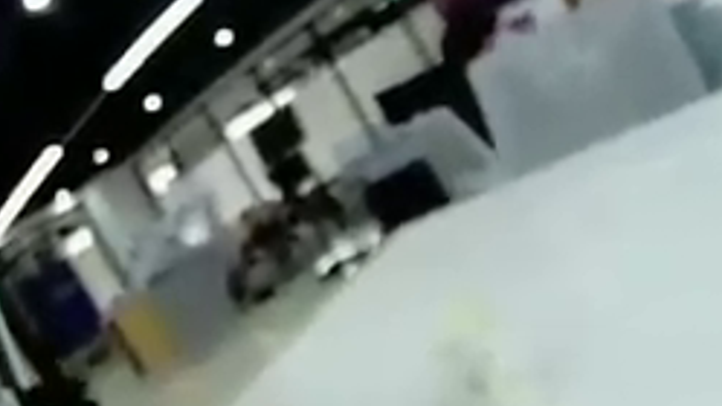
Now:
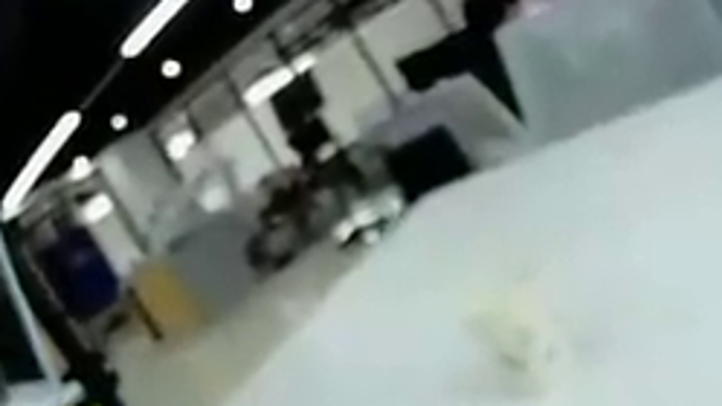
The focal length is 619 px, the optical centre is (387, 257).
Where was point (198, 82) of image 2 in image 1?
[180, 116]
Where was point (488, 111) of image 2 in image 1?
[464, 143]
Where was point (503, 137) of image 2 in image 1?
[478, 169]
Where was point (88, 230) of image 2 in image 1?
[69, 264]
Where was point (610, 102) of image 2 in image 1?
[583, 133]
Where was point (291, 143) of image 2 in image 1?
[271, 177]
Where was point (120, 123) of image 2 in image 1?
[102, 156]
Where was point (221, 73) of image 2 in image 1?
[202, 107]
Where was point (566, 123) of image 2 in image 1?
[539, 153]
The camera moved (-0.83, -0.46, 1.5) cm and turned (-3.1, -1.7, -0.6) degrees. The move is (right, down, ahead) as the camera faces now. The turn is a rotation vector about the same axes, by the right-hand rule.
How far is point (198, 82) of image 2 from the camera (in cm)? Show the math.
Same point in image 1: (180, 116)
Lens distortion: too large to triangulate
Depth by eye ≈ 565.8 cm
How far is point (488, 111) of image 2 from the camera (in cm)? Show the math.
Same point in image 1: (464, 143)
Lens distortion: small
Corrected for the turn = (464, 143) rotated by (3.1, 1.7, 0.6) degrees = (485, 108)
Disparity in x = 485 - 488 = -3 px, too small to triangulate
Depth by eye ≈ 228.7 cm
